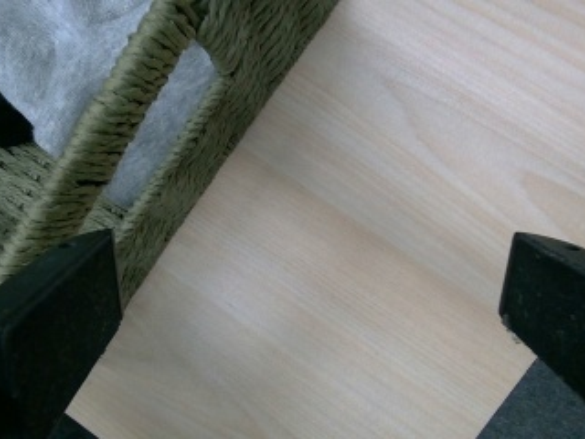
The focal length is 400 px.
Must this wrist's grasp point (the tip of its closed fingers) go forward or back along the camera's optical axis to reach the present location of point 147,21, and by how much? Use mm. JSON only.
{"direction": "back", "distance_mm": 18}

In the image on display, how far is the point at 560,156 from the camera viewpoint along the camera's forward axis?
0.204 metres

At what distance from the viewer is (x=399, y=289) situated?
0.213 meters

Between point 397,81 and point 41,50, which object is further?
point 397,81

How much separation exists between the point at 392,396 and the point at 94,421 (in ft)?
0.570

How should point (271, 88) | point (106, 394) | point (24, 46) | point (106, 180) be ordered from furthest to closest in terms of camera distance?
point (106, 394)
point (271, 88)
point (24, 46)
point (106, 180)

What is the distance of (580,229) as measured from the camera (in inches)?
8.06

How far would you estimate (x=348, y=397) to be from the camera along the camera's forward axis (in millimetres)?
217

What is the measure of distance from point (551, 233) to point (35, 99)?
0.246 metres

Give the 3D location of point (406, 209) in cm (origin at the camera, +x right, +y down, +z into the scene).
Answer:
(6.0, -0.5, 21.1)

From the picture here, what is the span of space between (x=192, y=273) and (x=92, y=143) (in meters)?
0.132

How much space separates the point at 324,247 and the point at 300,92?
0.277 feet

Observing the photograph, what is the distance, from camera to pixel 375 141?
0.211 meters

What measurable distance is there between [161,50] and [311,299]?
0.496 ft

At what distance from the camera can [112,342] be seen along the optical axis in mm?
227

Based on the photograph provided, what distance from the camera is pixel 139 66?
0.321 ft

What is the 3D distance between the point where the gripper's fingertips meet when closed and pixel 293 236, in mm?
104

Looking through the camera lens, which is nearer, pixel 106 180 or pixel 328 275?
pixel 106 180

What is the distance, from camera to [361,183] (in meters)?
0.212

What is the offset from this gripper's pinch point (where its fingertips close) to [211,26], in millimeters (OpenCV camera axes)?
(-27, -62, 1)

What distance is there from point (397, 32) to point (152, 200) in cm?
15.2

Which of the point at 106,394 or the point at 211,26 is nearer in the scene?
the point at 211,26

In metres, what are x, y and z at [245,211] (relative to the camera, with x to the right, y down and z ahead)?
(-0.026, -0.005, 0.218)

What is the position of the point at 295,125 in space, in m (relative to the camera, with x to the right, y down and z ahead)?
(0.001, -0.051, 0.214)

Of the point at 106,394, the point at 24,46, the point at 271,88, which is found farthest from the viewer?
the point at 106,394

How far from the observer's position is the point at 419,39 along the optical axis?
0.207m

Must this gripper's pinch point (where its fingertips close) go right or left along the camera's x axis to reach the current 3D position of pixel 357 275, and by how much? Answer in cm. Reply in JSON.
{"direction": "right", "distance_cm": 3.1}
